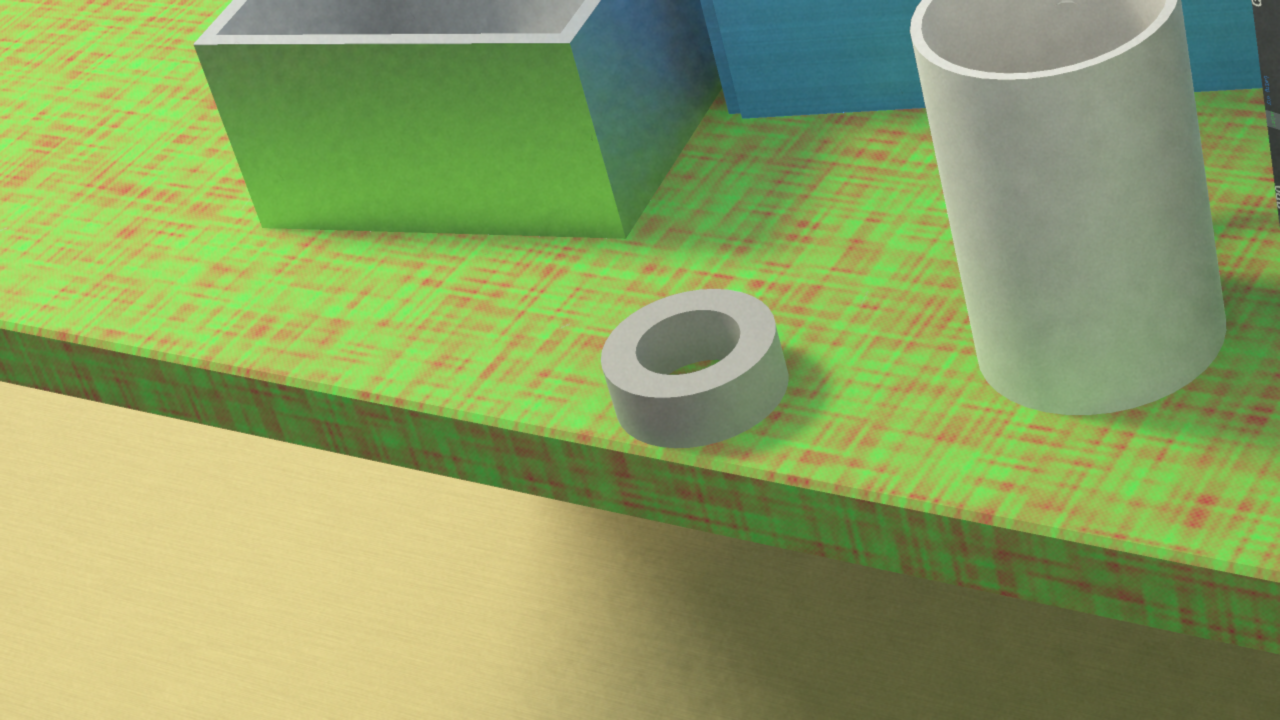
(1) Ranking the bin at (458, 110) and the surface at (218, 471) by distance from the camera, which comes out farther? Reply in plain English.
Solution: In this photo, of the bin at (458, 110) and the surface at (218, 471), the more distant one is the surface at (218, 471).
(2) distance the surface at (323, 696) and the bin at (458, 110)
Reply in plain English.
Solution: As the crow flies, the surface at (323, 696) to the bin at (458, 110) is 1.01 m.
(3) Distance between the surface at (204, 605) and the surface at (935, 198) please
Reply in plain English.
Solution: The estimated distance from the surface at (935, 198) to the surface at (204, 605) is 1.17 m.
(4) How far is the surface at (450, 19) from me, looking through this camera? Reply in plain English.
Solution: The camera sees the surface at (450, 19) at a depth of 1.03 m.
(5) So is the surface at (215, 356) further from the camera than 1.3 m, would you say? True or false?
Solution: False
